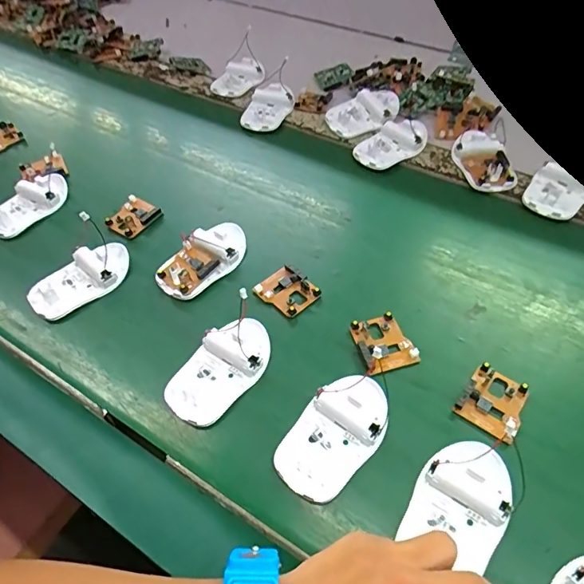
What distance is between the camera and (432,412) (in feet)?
1.173

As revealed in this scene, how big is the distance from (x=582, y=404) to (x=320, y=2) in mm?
1304

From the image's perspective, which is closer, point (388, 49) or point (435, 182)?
point (435, 182)

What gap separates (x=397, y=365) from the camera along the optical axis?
0.380 meters

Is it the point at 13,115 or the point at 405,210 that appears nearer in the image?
the point at 405,210

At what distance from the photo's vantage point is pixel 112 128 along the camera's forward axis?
62.9 cm

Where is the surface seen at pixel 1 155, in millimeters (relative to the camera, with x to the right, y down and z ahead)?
(-377, -177, 604)

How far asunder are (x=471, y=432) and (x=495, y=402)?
0.030m

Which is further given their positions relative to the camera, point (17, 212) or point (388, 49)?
point (388, 49)

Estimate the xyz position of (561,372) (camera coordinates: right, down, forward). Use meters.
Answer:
(0.218, 0.066, 0.377)

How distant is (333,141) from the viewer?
579mm

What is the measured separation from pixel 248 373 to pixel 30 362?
0.642 ft

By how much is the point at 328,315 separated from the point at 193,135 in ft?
1.078

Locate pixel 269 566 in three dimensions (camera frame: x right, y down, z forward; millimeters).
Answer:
(-11, 137, 231)

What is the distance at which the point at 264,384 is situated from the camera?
37.7 centimetres

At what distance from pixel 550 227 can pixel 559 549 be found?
303 millimetres

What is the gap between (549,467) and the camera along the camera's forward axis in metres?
0.333

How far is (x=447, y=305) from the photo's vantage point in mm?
414

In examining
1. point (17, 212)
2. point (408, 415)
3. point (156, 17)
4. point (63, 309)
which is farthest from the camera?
point (156, 17)

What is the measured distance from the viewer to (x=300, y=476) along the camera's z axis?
327mm

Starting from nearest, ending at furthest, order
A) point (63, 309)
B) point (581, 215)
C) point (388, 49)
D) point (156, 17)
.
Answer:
point (63, 309), point (581, 215), point (388, 49), point (156, 17)

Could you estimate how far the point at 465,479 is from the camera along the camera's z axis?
30.9 cm

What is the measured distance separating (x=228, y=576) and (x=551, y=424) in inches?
10.38
